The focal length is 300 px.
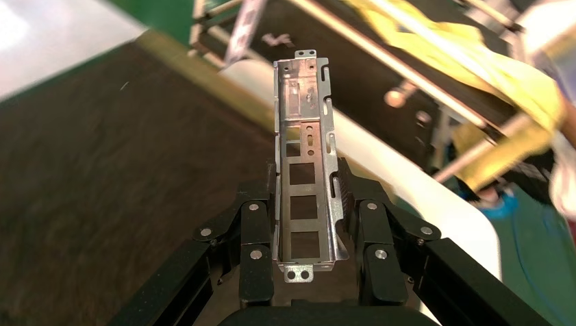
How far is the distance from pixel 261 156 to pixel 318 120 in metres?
0.245

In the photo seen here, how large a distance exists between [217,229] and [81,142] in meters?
0.293

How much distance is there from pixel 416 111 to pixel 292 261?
56.85 inches

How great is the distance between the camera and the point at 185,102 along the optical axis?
0.407 metres

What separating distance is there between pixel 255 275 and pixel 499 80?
3.128 feet

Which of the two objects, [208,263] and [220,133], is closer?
[208,263]

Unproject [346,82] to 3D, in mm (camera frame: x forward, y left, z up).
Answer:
(1381, -272, 372)

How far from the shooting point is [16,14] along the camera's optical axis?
411 millimetres

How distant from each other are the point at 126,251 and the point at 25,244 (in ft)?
0.254

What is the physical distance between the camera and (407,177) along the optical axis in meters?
0.562

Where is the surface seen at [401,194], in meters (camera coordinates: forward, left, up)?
(0.538, -0.205, -0.058)

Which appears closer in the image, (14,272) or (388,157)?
(14,272)

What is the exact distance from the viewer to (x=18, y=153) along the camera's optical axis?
29.2cm

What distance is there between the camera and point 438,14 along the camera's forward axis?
1063 mm

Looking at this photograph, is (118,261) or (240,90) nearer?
(118,261)

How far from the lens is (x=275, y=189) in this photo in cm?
14.6

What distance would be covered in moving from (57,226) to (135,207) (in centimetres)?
6.6

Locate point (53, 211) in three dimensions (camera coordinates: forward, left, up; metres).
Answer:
(0.276, 0.219, -0.045)

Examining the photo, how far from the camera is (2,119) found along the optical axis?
30.4 cm

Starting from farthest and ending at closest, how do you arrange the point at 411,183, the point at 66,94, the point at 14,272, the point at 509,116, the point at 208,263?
the point at 509,116, the point at 411,183, the point at 66,94, the point at 14,272, the point at 208,263

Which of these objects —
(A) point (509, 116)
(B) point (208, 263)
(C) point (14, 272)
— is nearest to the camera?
(B) point (208, 263)

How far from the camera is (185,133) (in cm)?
38.4

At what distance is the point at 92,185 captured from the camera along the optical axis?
0.995 ft
